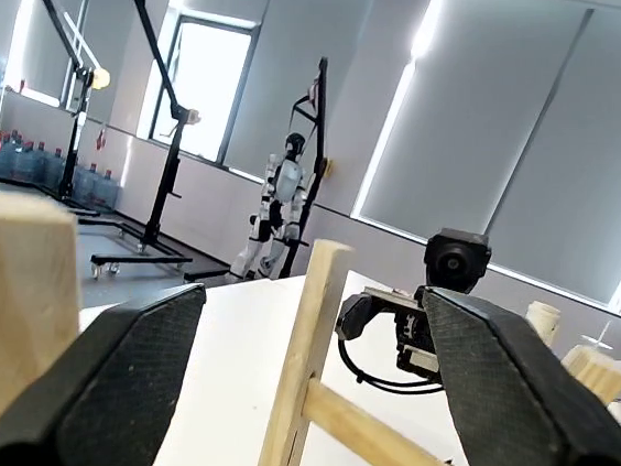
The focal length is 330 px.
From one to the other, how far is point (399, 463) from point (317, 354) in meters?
0.073

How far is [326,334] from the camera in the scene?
19.6cm

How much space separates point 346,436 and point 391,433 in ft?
0.086

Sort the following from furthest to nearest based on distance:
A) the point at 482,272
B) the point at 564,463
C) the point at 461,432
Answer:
1. the point at 482,272
2. the point at 461,432
3. the point at 564,463

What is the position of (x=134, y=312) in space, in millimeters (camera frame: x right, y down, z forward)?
(-36, 16, 68)

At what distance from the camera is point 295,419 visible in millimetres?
191

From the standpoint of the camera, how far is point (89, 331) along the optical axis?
64 millimetres

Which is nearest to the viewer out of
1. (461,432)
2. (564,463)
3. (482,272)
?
(564,463)

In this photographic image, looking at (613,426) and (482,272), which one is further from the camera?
(482,272)

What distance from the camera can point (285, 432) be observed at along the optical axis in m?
0.187

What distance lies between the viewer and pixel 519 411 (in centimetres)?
5.3

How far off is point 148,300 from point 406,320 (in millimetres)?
204

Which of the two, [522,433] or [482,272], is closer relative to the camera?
[522,433]

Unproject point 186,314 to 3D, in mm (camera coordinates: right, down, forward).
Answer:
(-33, 22, 87)

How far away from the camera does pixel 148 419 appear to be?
0.068 m

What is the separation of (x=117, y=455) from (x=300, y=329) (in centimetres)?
13.4

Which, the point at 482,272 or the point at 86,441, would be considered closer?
the point at 86,441

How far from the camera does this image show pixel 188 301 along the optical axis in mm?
89

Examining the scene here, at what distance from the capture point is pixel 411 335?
23.9 centimetres

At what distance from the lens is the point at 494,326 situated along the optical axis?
0.065 meters

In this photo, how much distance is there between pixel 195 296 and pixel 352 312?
5.29 inches

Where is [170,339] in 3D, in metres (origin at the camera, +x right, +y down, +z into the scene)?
(-0.033, 0.025, 0.078)
